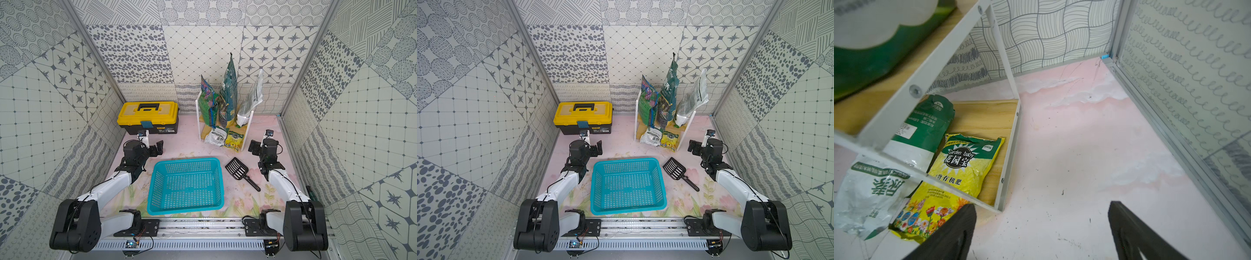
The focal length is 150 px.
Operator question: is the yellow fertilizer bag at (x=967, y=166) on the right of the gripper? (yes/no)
no
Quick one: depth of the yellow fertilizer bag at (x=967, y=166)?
0.215 m
